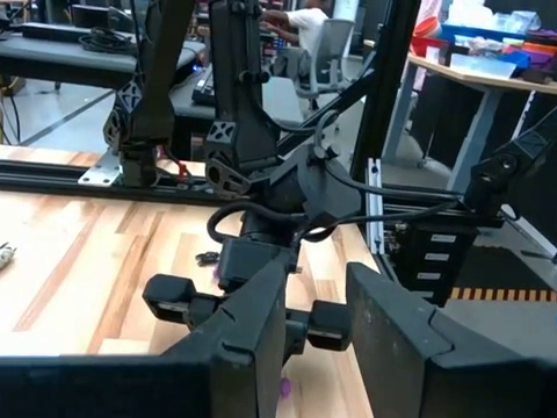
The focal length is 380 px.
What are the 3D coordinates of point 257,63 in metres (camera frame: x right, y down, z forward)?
(-0.021, -0.141, 0.364)

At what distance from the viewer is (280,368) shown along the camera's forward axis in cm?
8.7

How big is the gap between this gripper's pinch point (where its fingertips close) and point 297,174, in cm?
21.9

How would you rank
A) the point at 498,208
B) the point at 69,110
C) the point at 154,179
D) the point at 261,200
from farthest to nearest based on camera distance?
1. the point at 69,110
2. the point at 498,208
3. the point at 154,179
4. the point at 261,200

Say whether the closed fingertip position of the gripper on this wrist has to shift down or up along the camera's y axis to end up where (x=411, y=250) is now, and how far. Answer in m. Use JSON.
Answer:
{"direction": "down", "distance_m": 0.053}

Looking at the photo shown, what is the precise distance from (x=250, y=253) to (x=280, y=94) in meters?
0.90

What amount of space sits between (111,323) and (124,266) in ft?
0.30

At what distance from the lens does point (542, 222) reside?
7.964 feet

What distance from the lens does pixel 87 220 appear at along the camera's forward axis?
0.53 metres

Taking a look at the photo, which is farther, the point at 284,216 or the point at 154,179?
the point at 154,179

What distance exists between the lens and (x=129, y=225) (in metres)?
0.53

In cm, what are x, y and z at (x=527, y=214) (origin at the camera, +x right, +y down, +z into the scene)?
(173.3, 3.6, 257.5)

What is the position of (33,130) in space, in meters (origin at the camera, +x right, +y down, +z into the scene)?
(-1.932, -0.617, 2.960)

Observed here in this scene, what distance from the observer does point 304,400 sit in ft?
1.06

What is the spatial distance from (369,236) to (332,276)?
0.369 feet

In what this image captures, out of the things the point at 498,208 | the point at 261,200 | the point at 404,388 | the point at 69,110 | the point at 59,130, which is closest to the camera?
the point at 404,388

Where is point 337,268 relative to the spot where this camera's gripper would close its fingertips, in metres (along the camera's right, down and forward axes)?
(0.067, 0.060, 0.393)

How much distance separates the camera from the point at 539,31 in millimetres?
1913

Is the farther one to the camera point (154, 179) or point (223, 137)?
point (154, 179)

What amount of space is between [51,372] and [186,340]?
3.0 centimetres

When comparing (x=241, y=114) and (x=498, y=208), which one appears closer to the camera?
(x=241, y=114)

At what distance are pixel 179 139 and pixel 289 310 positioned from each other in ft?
2.01

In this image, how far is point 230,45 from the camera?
35.0 cm

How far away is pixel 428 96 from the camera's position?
3.48m

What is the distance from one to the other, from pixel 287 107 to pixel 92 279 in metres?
0.69

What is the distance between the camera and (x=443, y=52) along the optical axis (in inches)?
78.98

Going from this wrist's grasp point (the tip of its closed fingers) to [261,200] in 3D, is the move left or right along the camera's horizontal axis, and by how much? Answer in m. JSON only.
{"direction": "left", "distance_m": 0.027}
